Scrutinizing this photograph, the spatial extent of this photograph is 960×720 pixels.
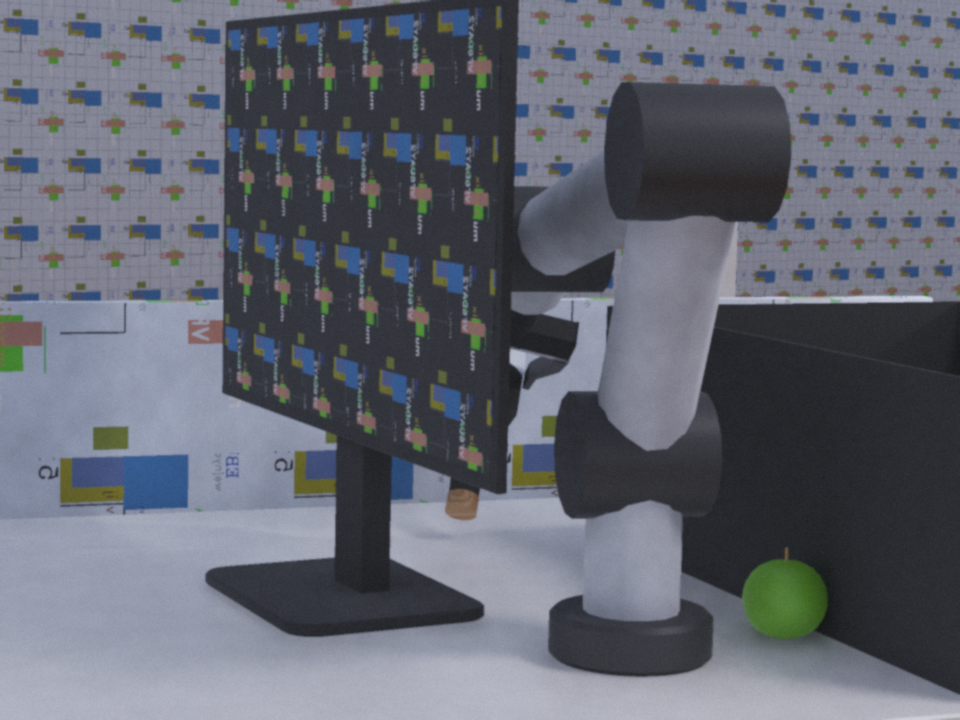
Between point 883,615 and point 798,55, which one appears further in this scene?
point 798,55

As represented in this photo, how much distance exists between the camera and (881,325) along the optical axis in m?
2.030

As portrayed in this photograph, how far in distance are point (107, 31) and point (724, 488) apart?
3.145 metres

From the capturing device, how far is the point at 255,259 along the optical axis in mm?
1795

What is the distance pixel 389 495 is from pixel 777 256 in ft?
14.195

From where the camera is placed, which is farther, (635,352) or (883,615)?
(883,615)

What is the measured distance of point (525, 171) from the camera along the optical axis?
17.340 feet

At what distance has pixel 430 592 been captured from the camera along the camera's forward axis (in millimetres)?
1645

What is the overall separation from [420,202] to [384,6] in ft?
0.528

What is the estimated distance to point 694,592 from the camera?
1712mm

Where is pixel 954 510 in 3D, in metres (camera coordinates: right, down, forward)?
(0.330, 0.105, 1.417)

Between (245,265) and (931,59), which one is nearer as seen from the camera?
(245,265)

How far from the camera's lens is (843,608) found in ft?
5.086

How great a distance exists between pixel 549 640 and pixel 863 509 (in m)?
0.255

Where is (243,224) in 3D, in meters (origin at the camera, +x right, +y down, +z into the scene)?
(-0.211, -0.121, 1.819)

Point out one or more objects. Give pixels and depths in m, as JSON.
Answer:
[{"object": "monitor", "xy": [371, 276], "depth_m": 1.573}]

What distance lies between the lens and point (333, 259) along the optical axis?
163.9 centimetres

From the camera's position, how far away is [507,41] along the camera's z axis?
1364 mm
